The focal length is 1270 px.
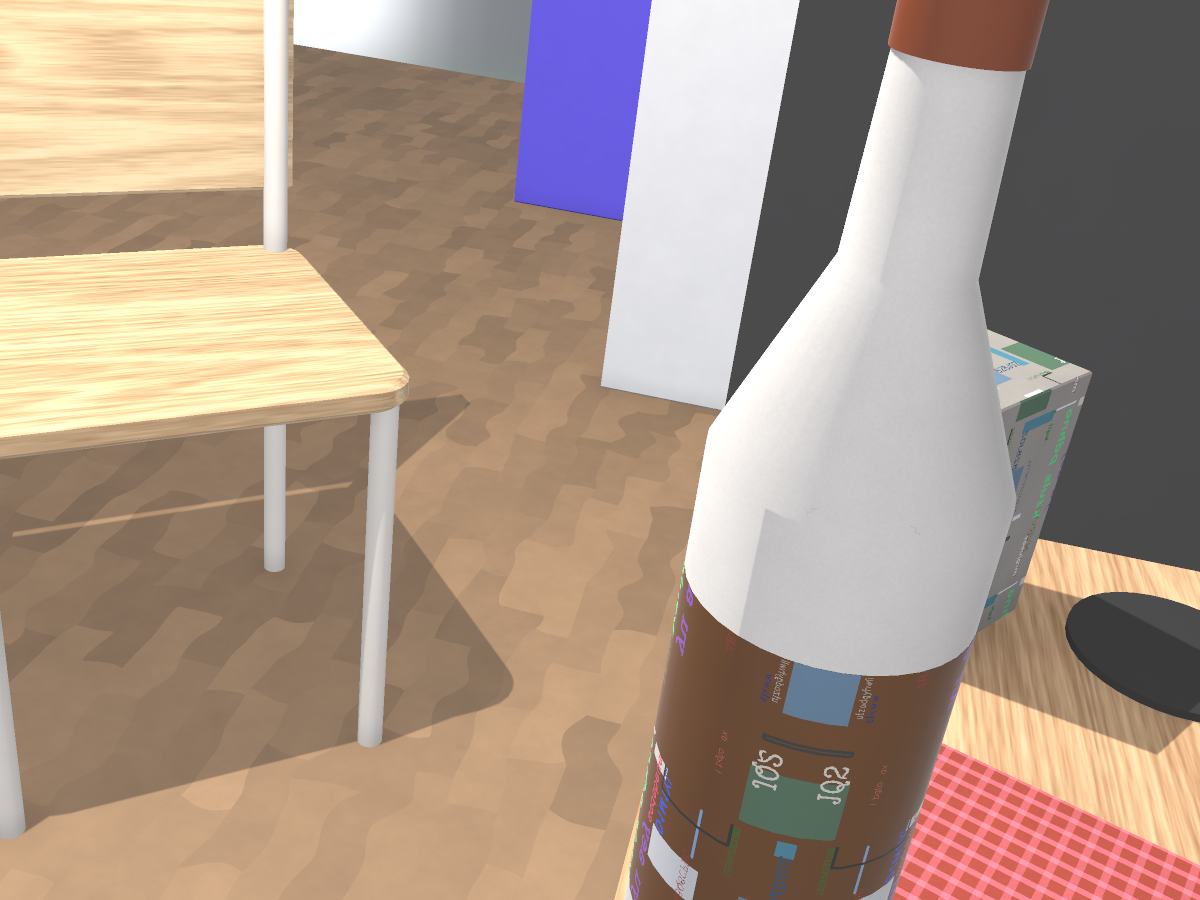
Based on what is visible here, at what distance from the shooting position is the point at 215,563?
1.738 m

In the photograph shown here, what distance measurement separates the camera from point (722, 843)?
1.075 ft

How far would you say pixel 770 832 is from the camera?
32.0cm

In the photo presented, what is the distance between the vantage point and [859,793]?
0.313 m

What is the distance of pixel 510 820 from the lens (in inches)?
54.22

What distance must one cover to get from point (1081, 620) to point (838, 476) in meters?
0.376

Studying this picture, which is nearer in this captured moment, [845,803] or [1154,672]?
[845,803]

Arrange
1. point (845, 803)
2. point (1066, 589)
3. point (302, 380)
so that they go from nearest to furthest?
point (845, 803), point (1066, 589), point (302, 380)

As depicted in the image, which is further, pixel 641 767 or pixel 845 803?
pixel 641 767

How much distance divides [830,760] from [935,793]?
0.203 meters

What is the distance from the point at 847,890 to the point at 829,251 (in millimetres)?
425

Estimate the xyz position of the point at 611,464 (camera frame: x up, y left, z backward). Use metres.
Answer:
(-0.024, -0.019, -2.131)

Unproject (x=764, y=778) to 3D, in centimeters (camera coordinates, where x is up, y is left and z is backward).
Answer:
(-8.1, -4.1, -31.3)

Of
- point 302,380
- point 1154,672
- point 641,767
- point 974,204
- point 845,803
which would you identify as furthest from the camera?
point 641,767

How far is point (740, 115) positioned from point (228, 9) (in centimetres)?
98.3

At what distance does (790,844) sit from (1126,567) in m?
0.411

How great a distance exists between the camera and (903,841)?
33.7 centimetres

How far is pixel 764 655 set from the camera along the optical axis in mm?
300

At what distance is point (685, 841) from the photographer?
33.7cm

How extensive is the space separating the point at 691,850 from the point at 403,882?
1028mm

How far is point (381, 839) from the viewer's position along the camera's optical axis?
1.331 meters

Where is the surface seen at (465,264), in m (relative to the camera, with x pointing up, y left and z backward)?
(0.425, 0.308, -2.907)

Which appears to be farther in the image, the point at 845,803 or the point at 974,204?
the point at 845,803
